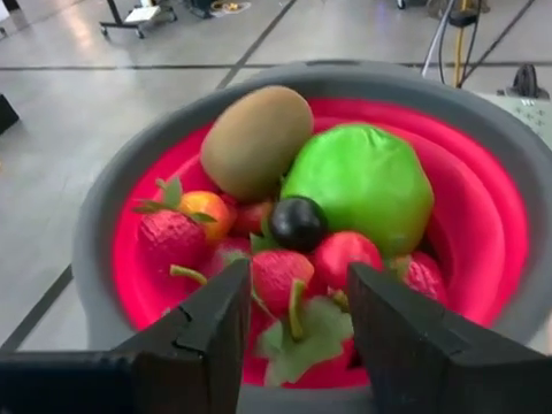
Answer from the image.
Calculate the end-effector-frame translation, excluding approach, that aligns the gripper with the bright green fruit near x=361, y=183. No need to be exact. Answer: right by 3 centimeters and up by 1 centimeter
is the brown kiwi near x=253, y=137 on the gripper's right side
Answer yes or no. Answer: no
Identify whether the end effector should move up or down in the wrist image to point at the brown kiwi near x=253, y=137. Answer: up
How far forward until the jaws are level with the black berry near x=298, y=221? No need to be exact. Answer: 4 centimeters
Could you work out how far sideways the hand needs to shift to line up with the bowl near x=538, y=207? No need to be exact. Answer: right by 9 centimeters
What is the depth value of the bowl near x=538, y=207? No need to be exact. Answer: 14 centimeters
